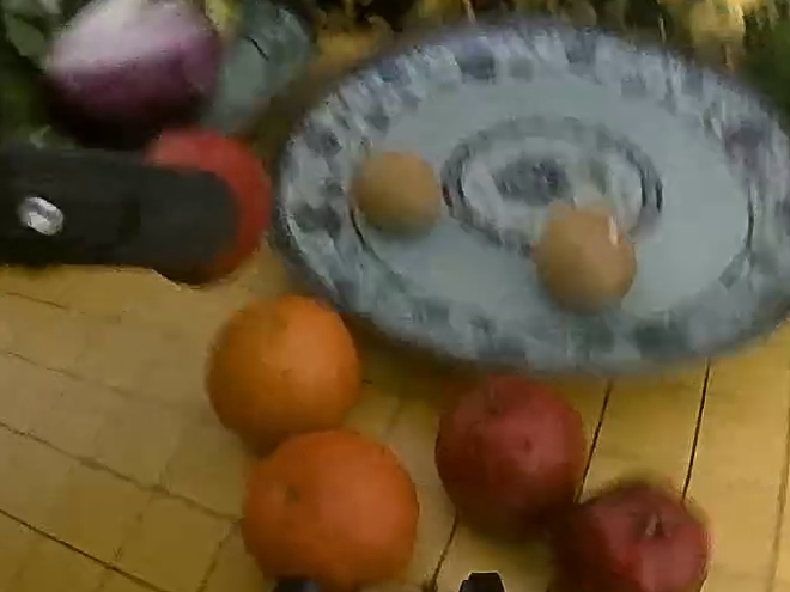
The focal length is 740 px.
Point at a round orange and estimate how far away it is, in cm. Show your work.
Pixel: (328, 508)
Edge pixels: (248, 481), (415, 541)
Apparent span = sqrt((415 - 248)**2 + (541 - 481)**2) = 177 px
Physical span ~ 3.4 cm
Distance = focal length * physical span / apparent span = 740 * 3.4 / 177 = 14.2 cm
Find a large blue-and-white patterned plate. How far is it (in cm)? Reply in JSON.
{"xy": [527, 114], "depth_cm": 23.6}
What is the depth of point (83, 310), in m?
0.213
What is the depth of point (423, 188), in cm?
19.5
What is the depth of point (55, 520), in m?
0.169
